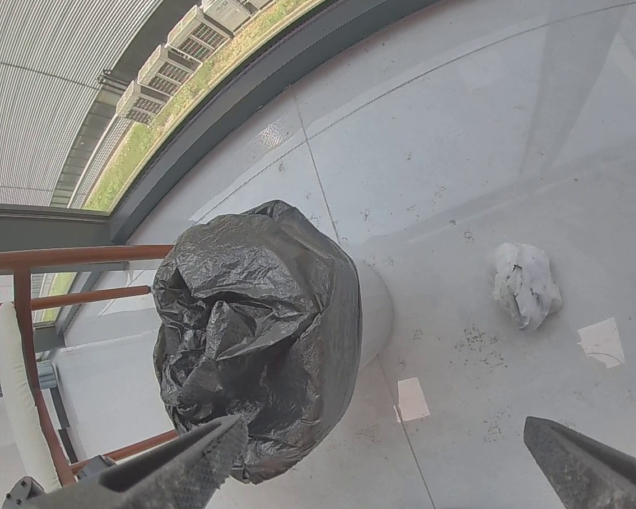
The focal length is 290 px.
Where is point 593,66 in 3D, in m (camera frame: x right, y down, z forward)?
(0.378, -0.295, 0.265)

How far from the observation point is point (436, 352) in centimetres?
38.9

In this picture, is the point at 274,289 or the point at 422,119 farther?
the point at 422,119

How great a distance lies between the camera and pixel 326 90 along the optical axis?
51.5cm

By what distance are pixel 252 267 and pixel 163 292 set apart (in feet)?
0.377

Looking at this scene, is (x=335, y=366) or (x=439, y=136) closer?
(x=335, y=366)

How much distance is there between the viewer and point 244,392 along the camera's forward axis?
24.9 cm

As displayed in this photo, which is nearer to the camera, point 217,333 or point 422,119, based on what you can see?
point 217,333

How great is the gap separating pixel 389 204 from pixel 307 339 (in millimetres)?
286

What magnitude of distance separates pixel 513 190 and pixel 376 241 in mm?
216

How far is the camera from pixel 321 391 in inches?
8.62

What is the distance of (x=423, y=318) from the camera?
1.320 ft

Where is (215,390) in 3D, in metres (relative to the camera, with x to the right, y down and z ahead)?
(-0.097, 0.119, 0.247)

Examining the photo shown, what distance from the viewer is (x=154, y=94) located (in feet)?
1.915

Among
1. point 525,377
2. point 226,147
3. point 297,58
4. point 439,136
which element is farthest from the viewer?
point 226,147

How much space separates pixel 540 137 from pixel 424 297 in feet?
0.949

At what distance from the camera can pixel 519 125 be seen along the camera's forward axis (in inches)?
13.06

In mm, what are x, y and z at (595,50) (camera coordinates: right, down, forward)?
(388, -329, 259)

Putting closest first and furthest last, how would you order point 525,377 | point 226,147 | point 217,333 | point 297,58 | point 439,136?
point 217,333, point 525,377, point 439,136, point 297,58, point 226,147

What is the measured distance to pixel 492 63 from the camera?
0.352 metres

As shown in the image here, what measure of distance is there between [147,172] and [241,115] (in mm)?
348

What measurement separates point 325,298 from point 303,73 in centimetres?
49.7

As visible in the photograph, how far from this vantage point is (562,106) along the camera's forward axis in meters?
0.295
